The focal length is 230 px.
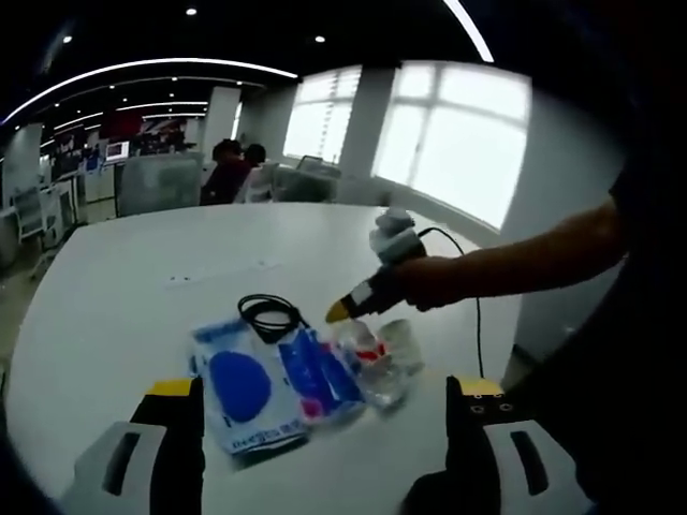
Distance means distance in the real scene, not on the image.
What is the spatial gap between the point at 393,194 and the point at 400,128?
92.1 centimetres

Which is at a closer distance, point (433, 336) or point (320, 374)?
point (320, 374)

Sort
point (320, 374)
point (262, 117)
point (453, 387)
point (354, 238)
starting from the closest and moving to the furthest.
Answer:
point (453, 387)
point (320, 374)
point (354, 238)
point (262, 117)

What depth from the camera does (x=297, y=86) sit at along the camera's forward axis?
3686 mm

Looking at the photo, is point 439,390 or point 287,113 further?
point 287,113

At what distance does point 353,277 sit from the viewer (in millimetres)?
598

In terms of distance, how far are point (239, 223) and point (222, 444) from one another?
730mm

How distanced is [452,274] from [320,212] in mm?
904

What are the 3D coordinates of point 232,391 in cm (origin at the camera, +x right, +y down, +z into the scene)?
(-13.3, 15.8, 24.8)

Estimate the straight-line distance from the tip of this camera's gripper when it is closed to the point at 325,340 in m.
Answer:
0.262

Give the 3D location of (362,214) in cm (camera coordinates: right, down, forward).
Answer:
(15.6, -31.4, 122.7)

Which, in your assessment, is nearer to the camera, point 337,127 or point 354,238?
point 354,238

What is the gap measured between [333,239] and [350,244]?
0.063 meters

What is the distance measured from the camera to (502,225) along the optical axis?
1.683m

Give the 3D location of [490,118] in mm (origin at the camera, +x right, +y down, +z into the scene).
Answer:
(1579, -1541, 1497)

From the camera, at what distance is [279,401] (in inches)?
10.10

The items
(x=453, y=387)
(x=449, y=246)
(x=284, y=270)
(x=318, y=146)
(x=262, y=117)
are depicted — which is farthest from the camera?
(x=262, y=117)

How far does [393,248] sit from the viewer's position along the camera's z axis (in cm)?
29.9

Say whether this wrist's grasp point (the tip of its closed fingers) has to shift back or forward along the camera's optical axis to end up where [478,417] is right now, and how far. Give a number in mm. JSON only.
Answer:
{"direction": "back", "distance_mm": 64}

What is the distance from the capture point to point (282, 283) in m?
0.508

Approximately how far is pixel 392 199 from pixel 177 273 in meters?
2.657

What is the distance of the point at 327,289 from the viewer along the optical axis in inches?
20.73

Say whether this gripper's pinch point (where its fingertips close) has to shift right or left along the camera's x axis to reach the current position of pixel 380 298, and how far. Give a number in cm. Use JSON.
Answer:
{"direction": "right", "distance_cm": 6.4}

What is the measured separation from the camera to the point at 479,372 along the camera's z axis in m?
0.360

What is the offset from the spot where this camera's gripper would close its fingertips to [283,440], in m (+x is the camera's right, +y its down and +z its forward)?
(-0.056, 0.146, 0.082)

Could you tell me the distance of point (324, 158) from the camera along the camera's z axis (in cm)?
355.3

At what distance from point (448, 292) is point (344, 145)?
3528mm
